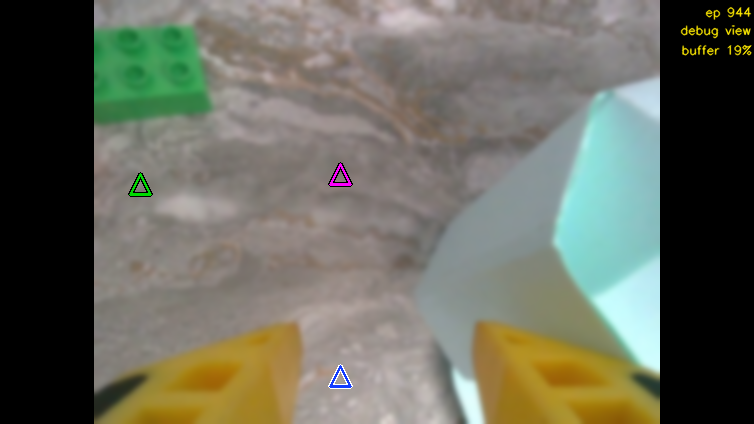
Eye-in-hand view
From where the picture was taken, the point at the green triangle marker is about 0.151 m away.
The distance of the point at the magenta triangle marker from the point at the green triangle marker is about 0.089 m.
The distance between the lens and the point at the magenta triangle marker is 0.176 m.
